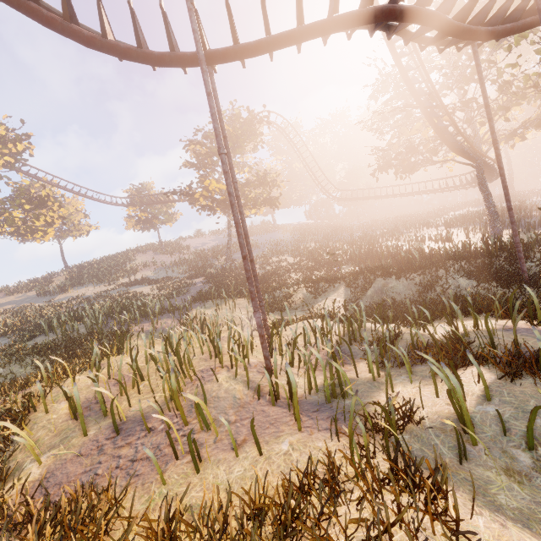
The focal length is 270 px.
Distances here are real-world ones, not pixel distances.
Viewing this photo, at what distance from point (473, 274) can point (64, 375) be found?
15.3m

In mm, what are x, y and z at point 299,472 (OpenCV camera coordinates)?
(378, 2613, 3506)

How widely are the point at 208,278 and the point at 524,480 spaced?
2489 cm

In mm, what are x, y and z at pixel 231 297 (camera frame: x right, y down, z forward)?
(-2552, 1784, 17562)

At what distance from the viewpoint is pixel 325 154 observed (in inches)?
2542

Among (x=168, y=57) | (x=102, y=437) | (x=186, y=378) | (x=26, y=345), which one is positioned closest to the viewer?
(x=102, y=437)

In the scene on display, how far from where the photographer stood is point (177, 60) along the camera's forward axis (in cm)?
746

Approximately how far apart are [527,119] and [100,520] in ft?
107

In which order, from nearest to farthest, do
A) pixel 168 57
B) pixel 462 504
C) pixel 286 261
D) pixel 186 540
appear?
1. pixel 462 504
2. pixel 186 540
3. pixel 168 57
4. pixel 286 261

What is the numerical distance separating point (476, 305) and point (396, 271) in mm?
5046

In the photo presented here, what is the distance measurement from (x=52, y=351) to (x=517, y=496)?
1510 centimetres

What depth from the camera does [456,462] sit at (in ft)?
11.1

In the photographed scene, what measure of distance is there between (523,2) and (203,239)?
56.1 meters

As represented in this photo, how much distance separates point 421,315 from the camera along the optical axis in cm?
818

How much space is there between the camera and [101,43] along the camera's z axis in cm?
715

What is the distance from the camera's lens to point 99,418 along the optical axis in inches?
234

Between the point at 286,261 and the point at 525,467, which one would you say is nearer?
the point at 525,467

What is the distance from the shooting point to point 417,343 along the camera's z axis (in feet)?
21.7

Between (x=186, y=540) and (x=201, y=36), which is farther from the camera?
(x=201, y=36)

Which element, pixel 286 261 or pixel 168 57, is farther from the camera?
pixel 286 261

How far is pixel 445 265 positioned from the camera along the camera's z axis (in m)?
12.8

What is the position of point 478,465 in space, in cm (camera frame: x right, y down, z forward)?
(254, 238, 331)

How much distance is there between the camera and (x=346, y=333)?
9086 mm
